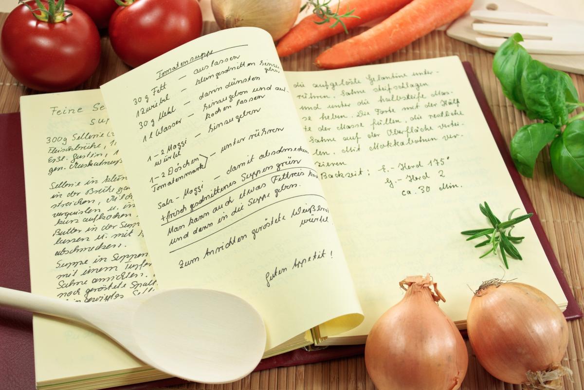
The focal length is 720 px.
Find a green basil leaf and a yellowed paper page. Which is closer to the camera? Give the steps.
Green basil leaf: at (511, 69), depth ≈ 50.2 cm
Yellowed paper page: at (230, 182), depth ≈ 43.2 cm
Compare the depths: 43.2 < 50.2
Closer: yellowed paper page
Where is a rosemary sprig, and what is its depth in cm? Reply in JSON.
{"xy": [499, 234], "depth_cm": 45.2}
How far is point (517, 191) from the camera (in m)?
0.480
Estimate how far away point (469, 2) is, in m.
0.569
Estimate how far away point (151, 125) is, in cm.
45.7
